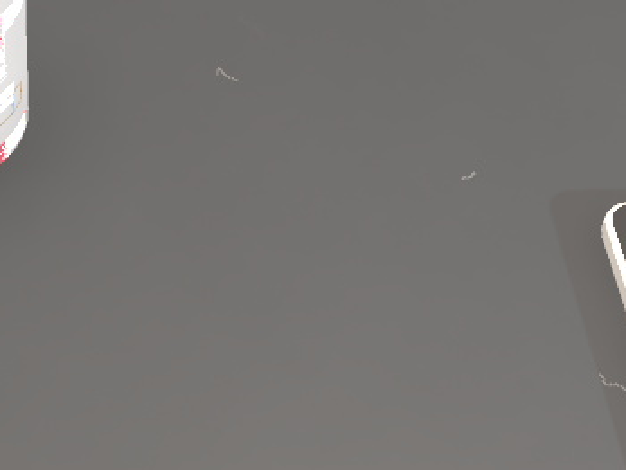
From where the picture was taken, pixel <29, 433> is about 17.2 in away.
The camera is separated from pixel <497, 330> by 19.1 in.
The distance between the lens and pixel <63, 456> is 17.0 in.
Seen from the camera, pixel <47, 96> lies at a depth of 20.5 in.
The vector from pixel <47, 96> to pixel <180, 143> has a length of 2.0 in.
